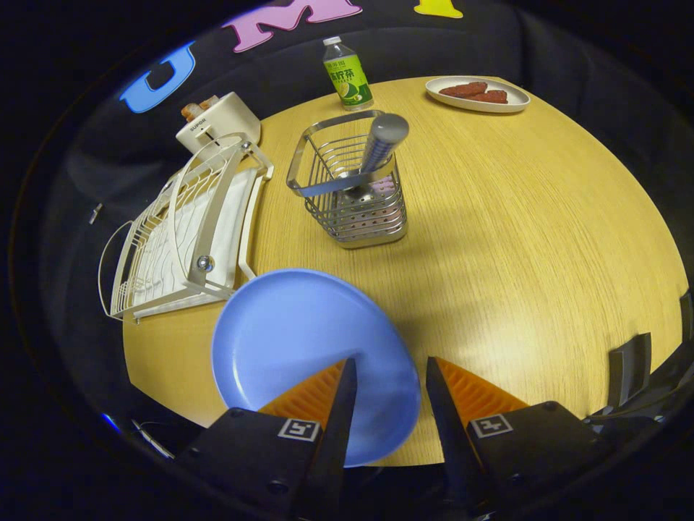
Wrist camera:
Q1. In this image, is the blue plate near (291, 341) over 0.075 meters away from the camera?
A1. Yes.

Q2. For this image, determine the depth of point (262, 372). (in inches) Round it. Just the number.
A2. 7

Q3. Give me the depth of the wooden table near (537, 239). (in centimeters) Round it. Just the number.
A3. 15

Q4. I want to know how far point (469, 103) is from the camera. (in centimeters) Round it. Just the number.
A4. 24

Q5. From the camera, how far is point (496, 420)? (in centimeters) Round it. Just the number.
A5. 5

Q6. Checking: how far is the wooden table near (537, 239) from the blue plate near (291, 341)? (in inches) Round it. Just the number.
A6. 9

